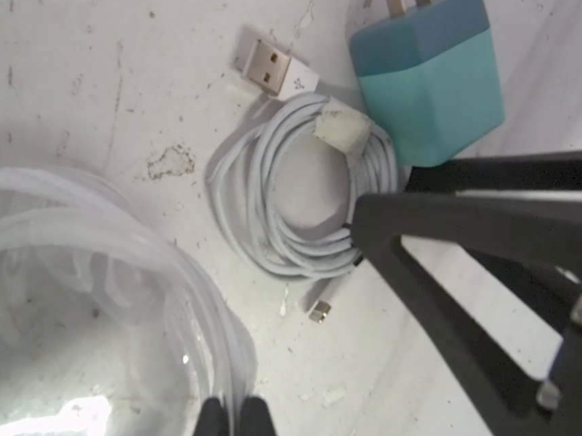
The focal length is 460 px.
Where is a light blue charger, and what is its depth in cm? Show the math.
Position in the image: (424, 56)
Opposite edges: (357, 76), (492, 43)
Apparent size = √((492 - 357)² + (76 - 43)²) = 139 px
Physical size ≈ 4.4 cm
Distance = focal length × physical size / apparent size = 460 × 4.4 / 139 = 14.6 cm
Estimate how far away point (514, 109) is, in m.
0.20
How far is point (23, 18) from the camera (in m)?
0.12
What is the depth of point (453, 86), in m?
0.15
